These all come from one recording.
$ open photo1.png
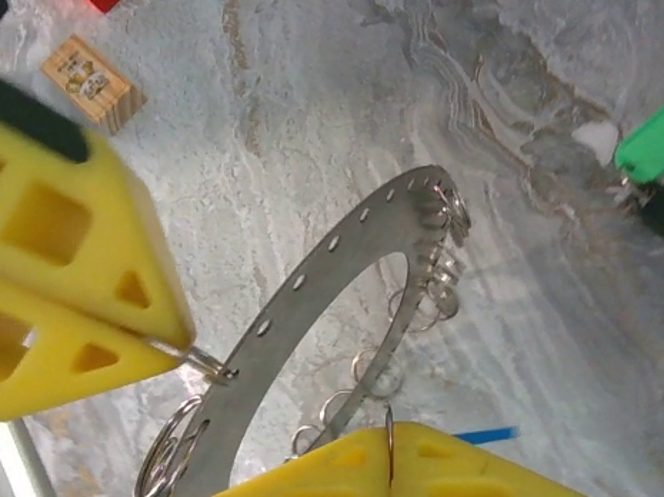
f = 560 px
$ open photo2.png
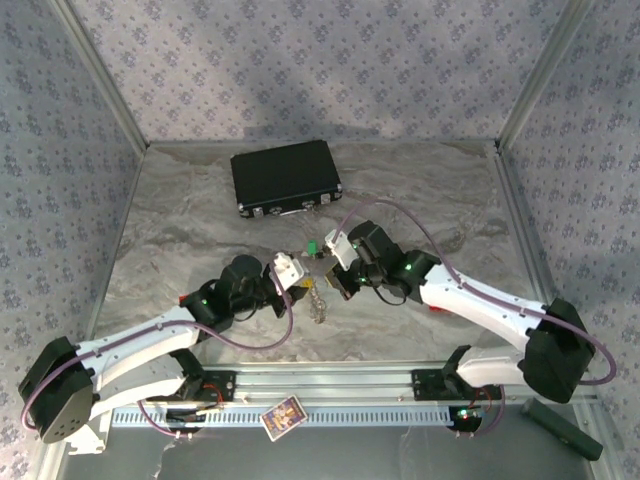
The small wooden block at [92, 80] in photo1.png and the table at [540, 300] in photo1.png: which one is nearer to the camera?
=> I'd say the table.
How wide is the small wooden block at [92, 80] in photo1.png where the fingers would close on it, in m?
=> Around 0.027 m, I'd say.
